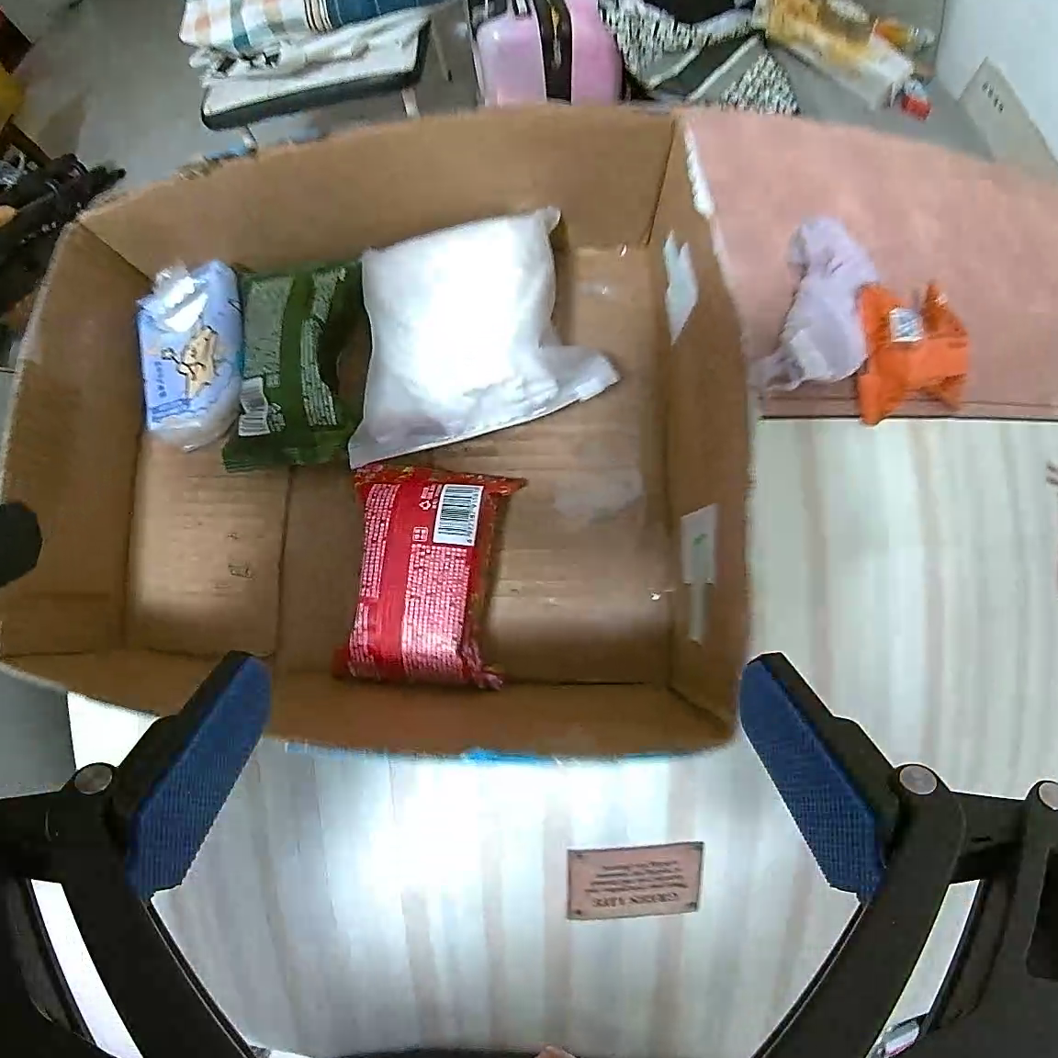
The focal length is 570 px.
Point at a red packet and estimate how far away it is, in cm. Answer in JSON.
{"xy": [430, 575], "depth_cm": 24.8}
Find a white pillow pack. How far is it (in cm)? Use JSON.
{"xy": [467, 332], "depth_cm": 24.8}
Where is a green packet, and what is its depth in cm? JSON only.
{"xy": [297, 364], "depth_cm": 26.6}
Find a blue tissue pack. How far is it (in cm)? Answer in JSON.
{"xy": [186, 364], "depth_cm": 28.7}
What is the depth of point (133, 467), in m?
0.313
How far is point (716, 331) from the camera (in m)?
0.198
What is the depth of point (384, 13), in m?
0.694
